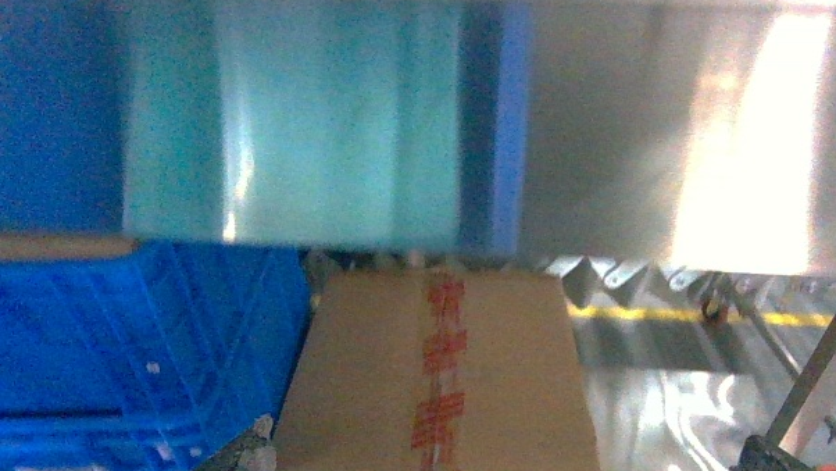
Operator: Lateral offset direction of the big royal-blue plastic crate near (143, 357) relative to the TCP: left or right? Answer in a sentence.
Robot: Relative to the gripper, the big royal-blue plastic crate near (143, 357) is on the left.
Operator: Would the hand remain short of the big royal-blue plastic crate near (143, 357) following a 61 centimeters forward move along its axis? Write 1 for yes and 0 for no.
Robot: 0
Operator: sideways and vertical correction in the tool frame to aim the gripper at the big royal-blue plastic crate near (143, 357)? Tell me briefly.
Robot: The gripper should go 26.1 centimeters left and 17.8 centimeters down.
